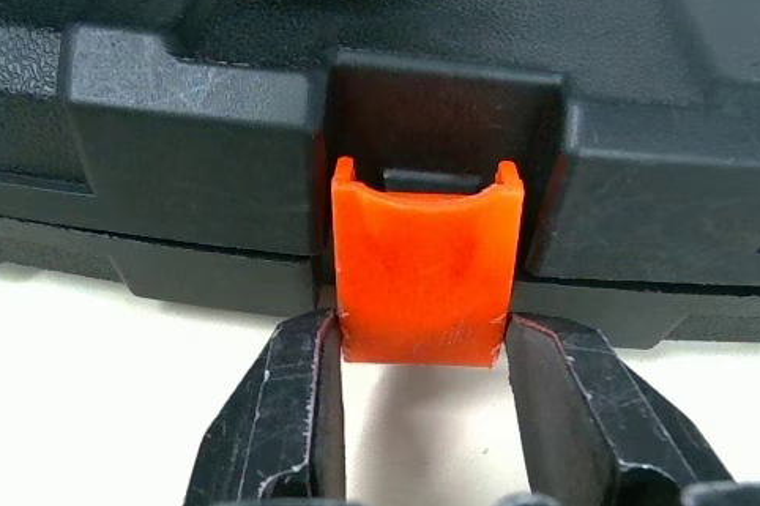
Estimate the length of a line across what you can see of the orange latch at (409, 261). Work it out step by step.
True size ≈ 2.8 cm
Edges: (336, 260), (514, 264)
Size in pixels = √((514 − 336)² + (264 − 260)²) = 178 px
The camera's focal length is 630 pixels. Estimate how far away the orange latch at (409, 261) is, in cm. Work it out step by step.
Depth = focal length × true size / size in pixels = 630 × 2.8 / 178 = 9.9 cm
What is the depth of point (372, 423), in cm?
12.7
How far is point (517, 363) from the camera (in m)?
0.11
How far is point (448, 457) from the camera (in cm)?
12.3
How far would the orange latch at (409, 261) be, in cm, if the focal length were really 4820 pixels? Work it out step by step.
Depth = focal length × true size / size in pixels = 4820 × 2.8 / 178 = 75.8 cm
